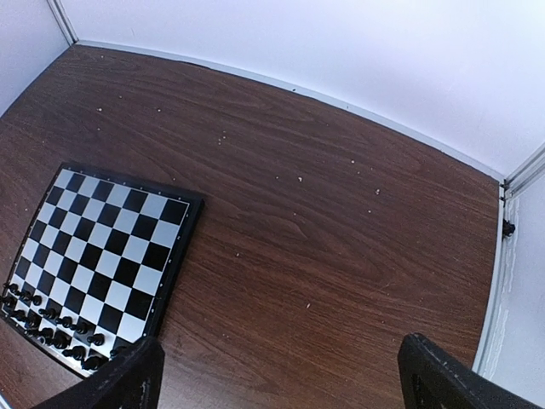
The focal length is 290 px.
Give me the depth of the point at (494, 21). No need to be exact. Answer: 0.25 m from the camera.
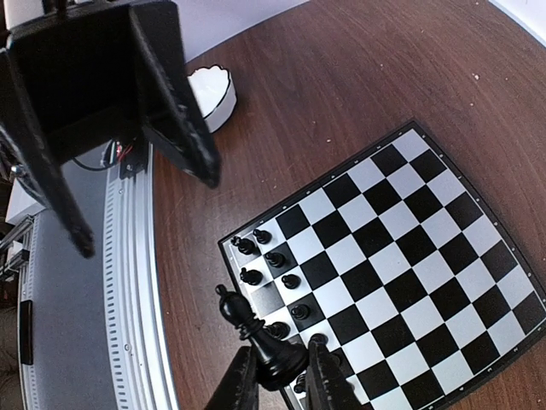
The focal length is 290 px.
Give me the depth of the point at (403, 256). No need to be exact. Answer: 0.26 m from the camera.
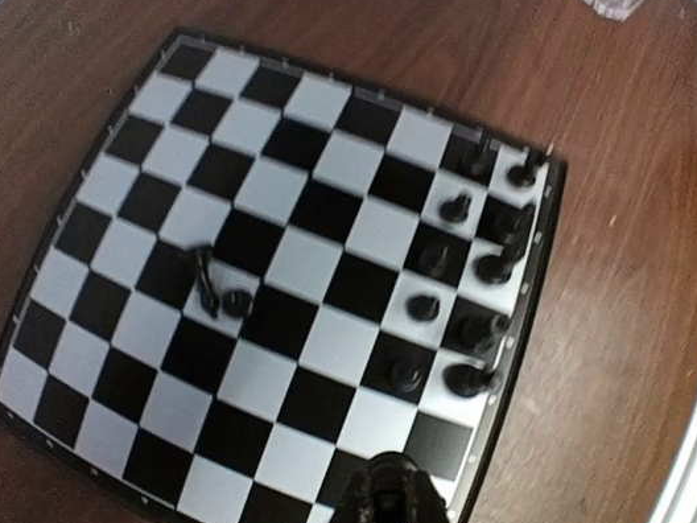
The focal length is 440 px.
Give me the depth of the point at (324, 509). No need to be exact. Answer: 0.19 m from the camera.
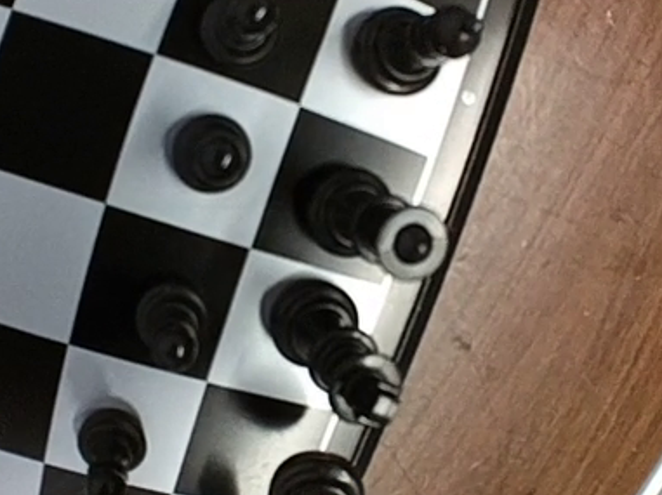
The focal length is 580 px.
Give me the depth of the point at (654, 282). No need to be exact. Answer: 0.18 m from the camera.
